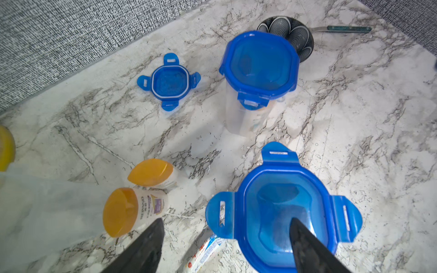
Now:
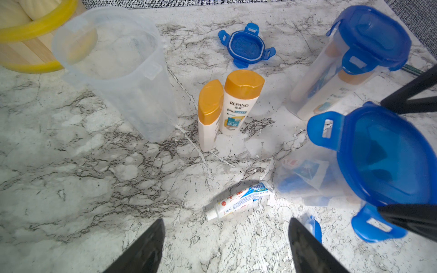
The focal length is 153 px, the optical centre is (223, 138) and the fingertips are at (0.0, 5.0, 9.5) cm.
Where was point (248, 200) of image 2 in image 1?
[214, 247]
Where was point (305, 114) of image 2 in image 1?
[246, 133]
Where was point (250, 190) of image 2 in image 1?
[211, 239]
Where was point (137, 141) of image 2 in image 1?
[93, 236]
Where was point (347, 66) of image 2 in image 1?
[246, 106]
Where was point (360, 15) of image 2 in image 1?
[241, 48]
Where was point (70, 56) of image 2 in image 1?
out of view
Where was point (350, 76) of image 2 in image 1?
[256, 110]
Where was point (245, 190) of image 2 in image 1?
[206, 242]
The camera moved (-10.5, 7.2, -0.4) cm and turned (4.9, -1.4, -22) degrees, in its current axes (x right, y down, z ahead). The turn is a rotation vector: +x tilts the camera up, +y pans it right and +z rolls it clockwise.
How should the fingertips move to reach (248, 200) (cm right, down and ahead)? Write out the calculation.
In image 1: (214, 247)
Lens distortion: small
Corrected for the turn = (214, 247) rotated by (-4.9, 1.4, 22) degrees = (172, 256)
Disparity in x = 172 - 248 = -76 px
Pixels from centre = 172 - 223 = -51 px
Depth = (focal length * move right - pixels from centre * move ahead) / disparity = (153 * (-10.5) - (-51) * (-0.4)) / (-76) = (-1606.5 - 20.4) / (-76) = -1626.9 / (-76) = 21.4 cm
Right of the camera ~ 3.5 cm
Down from the camera ~ 8.0 cm
Offset = (right, down, depth) - fingertips = (3.5, 8.0, 21.4) - (0.0, 5.0, 9.5) = (3.5, 3.0, 11.9) cm
Between the fingers? no
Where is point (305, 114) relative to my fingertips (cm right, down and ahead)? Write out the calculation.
In image 1: (246, 133)
Lens distortion: small
Corrected for the turn = (246, 133) rotated by (-4.9, 1.4, 22) degrees = (248, 156)
Disparity in x = 248 - 305 = -57 px
Pixels from centre = 248 - 223 = 25 px
Depth = (focal length * move right - pixels from centre * move ahead) / disparity = (153 * (-10.5) - 25 * (-0.4)) / (-57) = (-1606.5 - (-10)) / (-57) = -1596.5 / (-57) = 28.0 cm
Right of the camera ~ 15.0 cm
Down from the camera ~ -4.2 cm
Offset = (right, down, depth) - fingertips = (15.0, -4.2, 28.0) - (0.0, 5.0, 9.5) = (15.0, -9.2, 18.5) cm
Between the fingers? no
